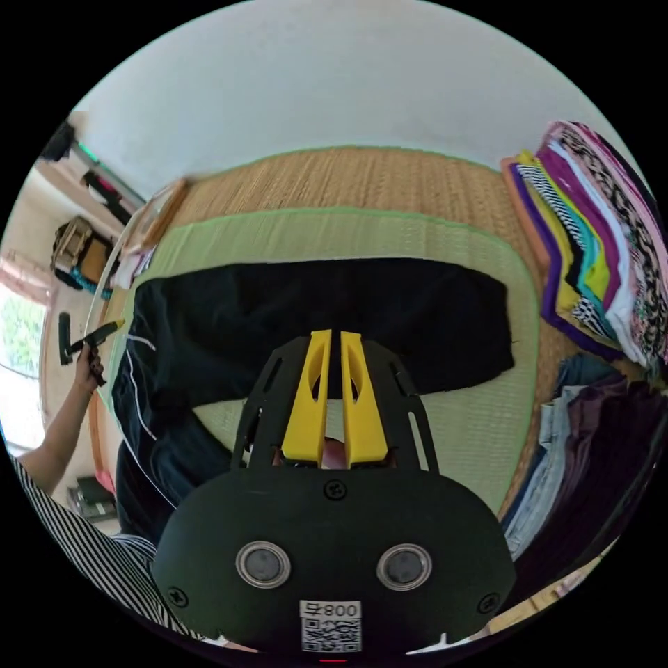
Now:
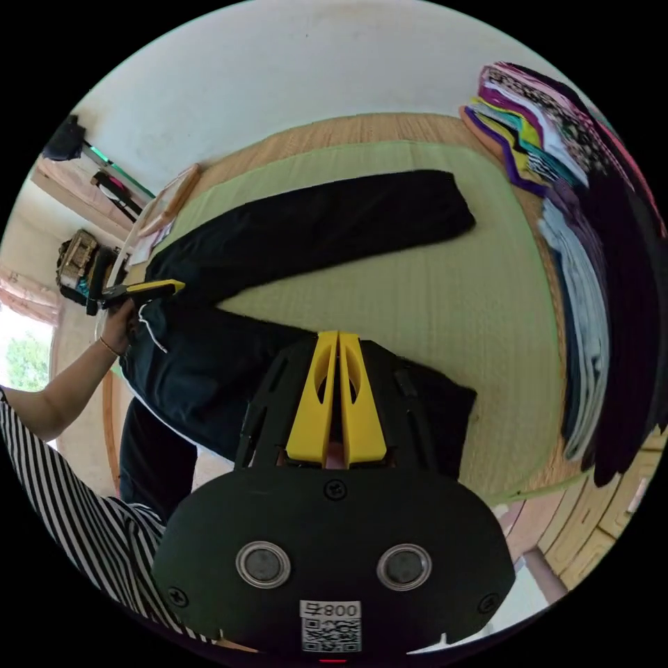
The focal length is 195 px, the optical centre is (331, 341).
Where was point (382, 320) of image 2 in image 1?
hidden
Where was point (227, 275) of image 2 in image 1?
[192, 387]
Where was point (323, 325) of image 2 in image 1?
hidden
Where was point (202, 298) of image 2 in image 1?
[171, 398]
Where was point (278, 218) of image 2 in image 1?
[243, 329]
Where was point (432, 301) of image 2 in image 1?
hidden
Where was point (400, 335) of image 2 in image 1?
hidden
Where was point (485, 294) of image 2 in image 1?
hidden
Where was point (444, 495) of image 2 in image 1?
on the gripper
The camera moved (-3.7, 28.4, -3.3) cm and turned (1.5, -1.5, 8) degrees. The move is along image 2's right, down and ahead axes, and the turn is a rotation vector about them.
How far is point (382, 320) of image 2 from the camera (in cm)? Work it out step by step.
Same point in image 1: hidden, so can't triangulate
Estimated depth ~ 28.7 cm
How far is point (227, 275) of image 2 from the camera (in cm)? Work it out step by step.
Same point in image 1: (192, 387)
Lens distortion: too large to triangulate
Estimated depth ~ 37.6 cm
